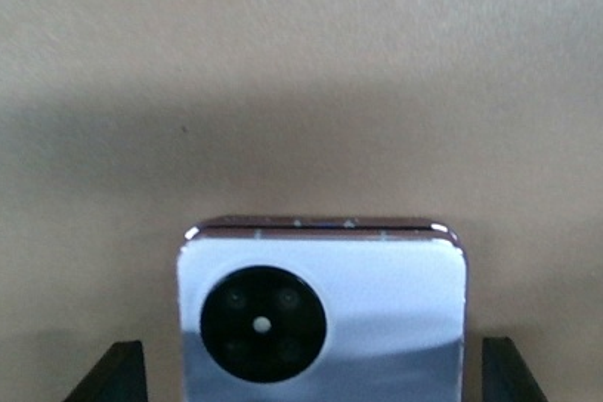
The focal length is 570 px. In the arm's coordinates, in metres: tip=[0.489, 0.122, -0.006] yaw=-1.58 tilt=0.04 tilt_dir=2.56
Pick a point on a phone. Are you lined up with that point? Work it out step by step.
Phone: pixel (321, 281)
Where the gripper would land: (314, 351)
Error right in the image ≈ 0.004 m
Error up in the image ≈ 0.027 m
Image right, in the arm's axes = (cos(yaw), sin(yaw)) = (cos(-1.58), sin(-1.58)) = (-0.009, -1.000)
Image up, in the arm's axes = (-sin(yaw), cos(yaw)) = (1.000, -0.009)
Move = error right × image right + error up × image up = 0.004 × (-0.009, -1.000) + 0.027 × (1.000, -0.009) = (0.027, -0.004) m
New position = tip + move = (0.489, 0.122) + (0.027, -0.004) = (0.516, 0.118) m
Distance to move = √(0.027² + (-0.004)²) = 0.027 m
Lined up (within 0.02 m)? 0.027 ≥ 0.02, so no
